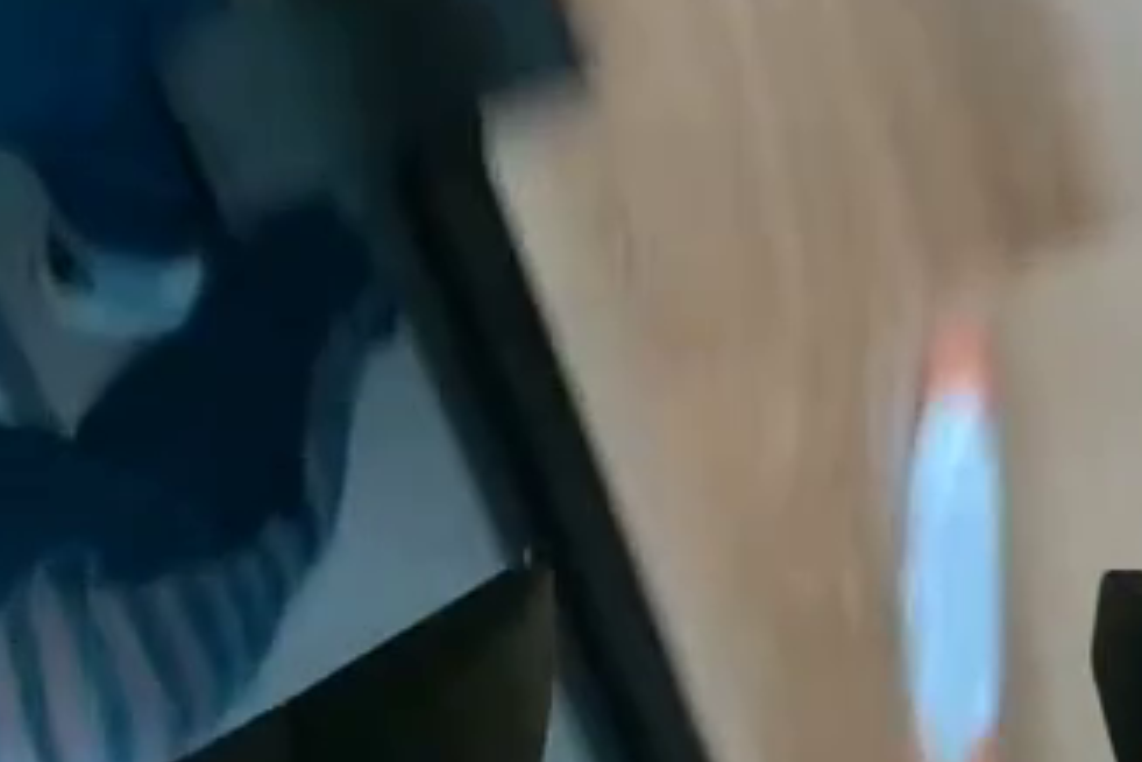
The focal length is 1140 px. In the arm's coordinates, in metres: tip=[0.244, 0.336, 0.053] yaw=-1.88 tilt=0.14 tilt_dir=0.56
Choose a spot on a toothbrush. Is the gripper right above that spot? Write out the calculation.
Toothbrush: pixel (948, 561)
Going straight down, the gripper lands at: (837, 432)
Gap right in the picture: about 0.018 m
Gap up in the picture: about -0.020 m
Picture right, in the arm's axes = (cos(yaw), sin(yaw)) = (cos(-1.88), sin(-1.88)) = (-0.304, -0.953)
Picture up, in the arm's axes = (-sin(yaw), cos(yaw)) = (0.953, -0.304)
Move = gap right * picture right + gap up * picture up = 0.018 * (-0.304, -0.953) + (-0.020) * (0.953, -0.304) = (-0.025, -0.011) m
Goal = tip + move = (0.244, 0.336) + (-0.025, -0.011) = (0.219, 0.325) m
Distance to move = sqrt((-0.025)^2 + (-0.011)^2) = 0.027 m
Lined up (within 0.02 m)? 0.027 >= 0.02, so no
